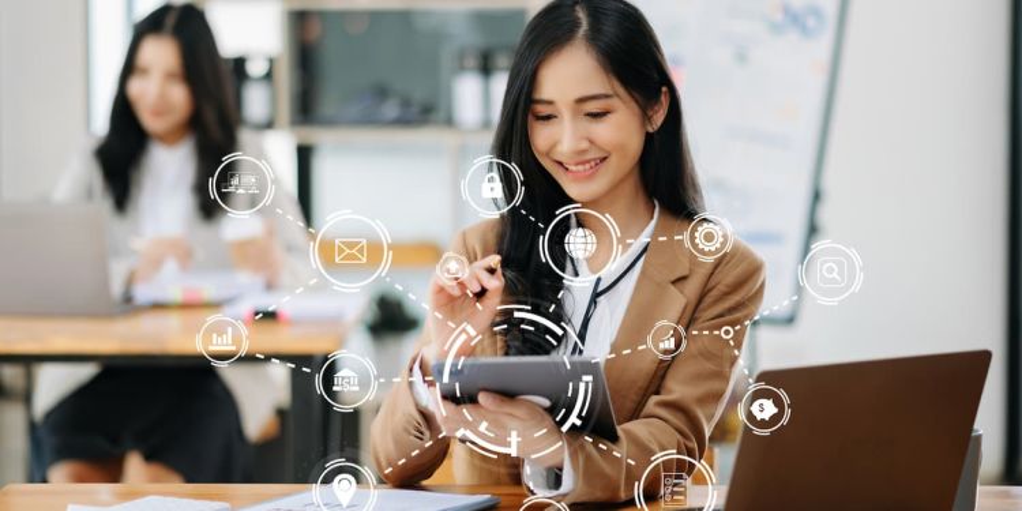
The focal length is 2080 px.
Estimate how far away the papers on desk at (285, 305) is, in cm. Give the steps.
Edge pixels: (225, 305), (365, 305)
Physical size ≈ 21.6 cm
Size in the image = 365 − 225 = 140 px
Distance = focal length × physical size / size in the image = 2080 × 21.6 / 140 = 320.9 cm
